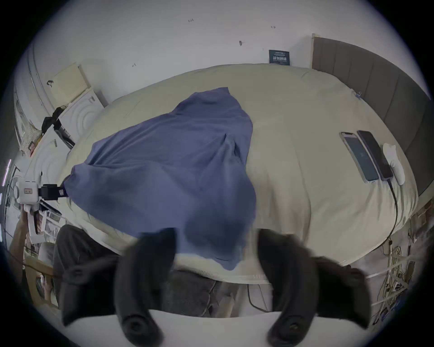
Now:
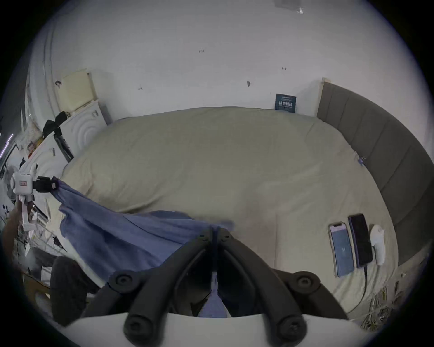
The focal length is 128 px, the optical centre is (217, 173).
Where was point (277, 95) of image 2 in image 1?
[270, 51]
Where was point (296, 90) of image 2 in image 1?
[288, 46]
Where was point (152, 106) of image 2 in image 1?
[147, 78]
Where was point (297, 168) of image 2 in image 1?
[296, 92]
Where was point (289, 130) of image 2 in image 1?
[285, 73]
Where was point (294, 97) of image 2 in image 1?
[287, 52]
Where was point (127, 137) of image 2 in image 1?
[127, 105]
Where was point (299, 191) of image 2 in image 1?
[302, 105]
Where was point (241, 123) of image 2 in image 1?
[237, 72]
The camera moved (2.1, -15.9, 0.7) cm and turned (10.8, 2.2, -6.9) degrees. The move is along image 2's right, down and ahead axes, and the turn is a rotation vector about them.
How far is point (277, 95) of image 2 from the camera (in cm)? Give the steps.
Same point in image 1: (270, 51)
Lens distortion: too large to triangulate
Depth by eye: about 81.1 cm
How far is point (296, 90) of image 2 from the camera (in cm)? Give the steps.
Same point in image 1: (288, 46)
Lens distortion: too large to triangulate
Depth by eye: about 74.1 cm
